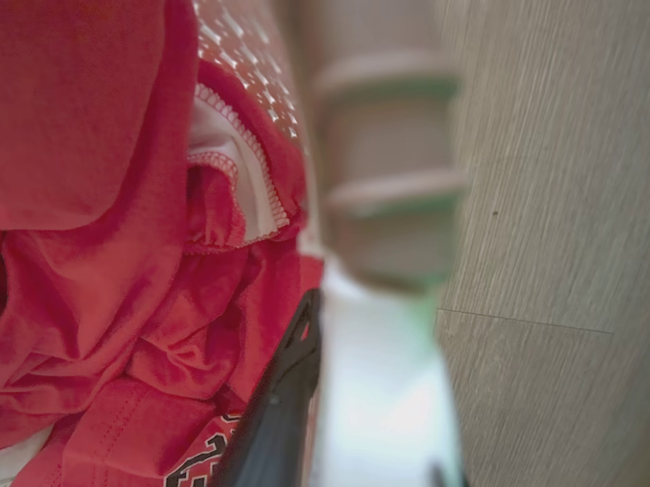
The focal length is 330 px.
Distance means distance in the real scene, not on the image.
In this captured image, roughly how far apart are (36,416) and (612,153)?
0.997ft

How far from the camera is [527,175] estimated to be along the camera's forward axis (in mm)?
170

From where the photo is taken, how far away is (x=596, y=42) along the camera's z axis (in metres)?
0.15

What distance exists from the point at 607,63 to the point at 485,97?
55 mm

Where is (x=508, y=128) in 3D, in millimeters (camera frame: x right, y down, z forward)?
(93, -58, 165)

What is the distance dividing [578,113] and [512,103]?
32mm

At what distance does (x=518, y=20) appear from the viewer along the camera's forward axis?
151 millimetres

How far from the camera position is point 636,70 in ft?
0.48

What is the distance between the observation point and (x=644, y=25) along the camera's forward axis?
0.14 meters

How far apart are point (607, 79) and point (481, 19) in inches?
2.60

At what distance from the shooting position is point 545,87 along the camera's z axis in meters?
0.16

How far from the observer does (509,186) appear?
0.571 feet

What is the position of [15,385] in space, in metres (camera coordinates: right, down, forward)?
(-0.129, 0.059, 0.139)

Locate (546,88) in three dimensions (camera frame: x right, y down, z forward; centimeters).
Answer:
(10.7, -7.5, 15.6)

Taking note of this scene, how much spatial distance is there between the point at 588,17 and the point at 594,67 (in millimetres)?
22

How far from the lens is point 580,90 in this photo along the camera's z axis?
153 mm

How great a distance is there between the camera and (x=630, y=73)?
14.8cm

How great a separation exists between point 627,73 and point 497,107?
0.06 metres
